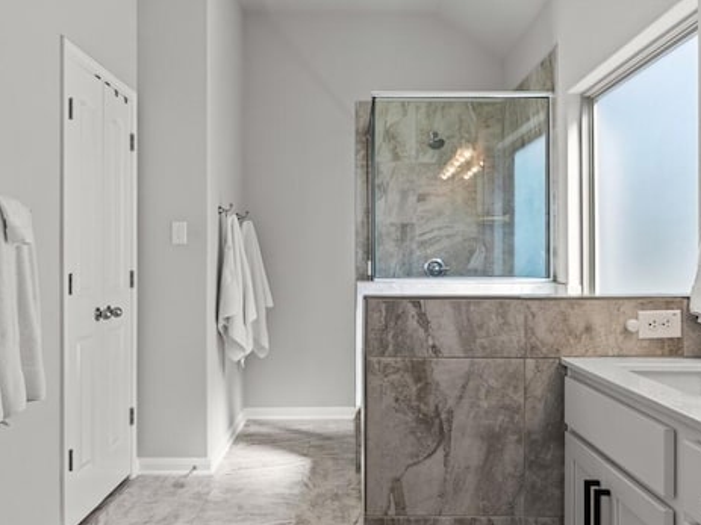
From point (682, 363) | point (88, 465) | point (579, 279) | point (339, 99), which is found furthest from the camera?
point (339, 99)

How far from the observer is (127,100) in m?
3.23

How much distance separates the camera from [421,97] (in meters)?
3.60

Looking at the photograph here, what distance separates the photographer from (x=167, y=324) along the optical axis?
3.32 metres

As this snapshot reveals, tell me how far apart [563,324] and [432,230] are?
1742 millimetres

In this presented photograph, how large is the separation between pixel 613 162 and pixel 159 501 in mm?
2702

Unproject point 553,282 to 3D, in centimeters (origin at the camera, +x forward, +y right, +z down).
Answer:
(348, 112, 11)

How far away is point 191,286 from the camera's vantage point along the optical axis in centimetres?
334

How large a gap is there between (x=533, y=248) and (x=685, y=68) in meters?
1.28

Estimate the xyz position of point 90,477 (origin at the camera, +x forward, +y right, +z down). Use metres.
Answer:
(2.72, -1.13, 0.93)

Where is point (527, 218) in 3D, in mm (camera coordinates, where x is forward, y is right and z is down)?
(3511, 984, -243)

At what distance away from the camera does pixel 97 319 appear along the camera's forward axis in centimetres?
284

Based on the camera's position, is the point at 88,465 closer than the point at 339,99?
Yes

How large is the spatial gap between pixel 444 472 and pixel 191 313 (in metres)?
1.88

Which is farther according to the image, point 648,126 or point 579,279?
point 579,279

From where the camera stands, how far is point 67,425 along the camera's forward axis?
2.50m

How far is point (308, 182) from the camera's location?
451 cm

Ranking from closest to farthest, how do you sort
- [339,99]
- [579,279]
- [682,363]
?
[682,363]
[579,279]
[339,99]

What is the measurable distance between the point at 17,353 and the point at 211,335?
1.53m

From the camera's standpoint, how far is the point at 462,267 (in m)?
3.51

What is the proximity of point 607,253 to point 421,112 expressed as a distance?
50.2 inches

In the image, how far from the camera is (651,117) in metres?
2.71
